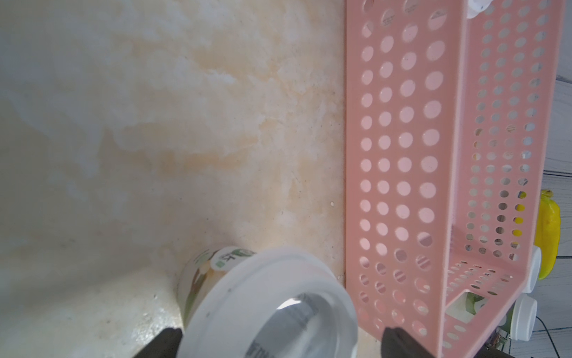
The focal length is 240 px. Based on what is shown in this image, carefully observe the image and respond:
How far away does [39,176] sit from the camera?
0.294 ft

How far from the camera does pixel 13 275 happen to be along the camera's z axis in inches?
3.33

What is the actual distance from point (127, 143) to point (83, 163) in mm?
19

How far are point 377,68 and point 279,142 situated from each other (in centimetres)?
8.3

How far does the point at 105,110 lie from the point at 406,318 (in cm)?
20.9

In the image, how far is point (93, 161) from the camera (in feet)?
0.328

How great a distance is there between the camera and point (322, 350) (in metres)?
0.094

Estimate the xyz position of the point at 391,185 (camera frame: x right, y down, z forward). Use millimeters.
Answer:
(72, 5, 167)

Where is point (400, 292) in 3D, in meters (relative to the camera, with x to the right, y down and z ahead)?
(0.080, 0.075, 0.164)

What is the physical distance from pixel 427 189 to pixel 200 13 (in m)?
0.157

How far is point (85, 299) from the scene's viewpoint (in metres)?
0.098

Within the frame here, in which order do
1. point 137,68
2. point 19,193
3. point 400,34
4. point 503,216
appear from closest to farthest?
point 19,193 → point 137,68 → point 400,34 → point 503,216

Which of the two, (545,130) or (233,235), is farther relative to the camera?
(545,130)

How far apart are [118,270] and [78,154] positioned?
5.2cm

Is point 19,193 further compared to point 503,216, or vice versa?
point 503,216

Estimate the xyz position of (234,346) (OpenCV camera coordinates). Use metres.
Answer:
(-0.015, 0.047, 0.066)

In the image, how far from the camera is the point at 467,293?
0.897 ft

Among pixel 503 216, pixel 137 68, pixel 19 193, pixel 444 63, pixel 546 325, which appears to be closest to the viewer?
pixel 19 193

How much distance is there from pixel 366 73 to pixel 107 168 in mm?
170

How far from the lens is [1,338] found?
82 millimetres

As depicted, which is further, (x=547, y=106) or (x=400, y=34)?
(x=547, y=106)

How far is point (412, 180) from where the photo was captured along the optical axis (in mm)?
154

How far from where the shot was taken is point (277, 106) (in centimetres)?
15.7
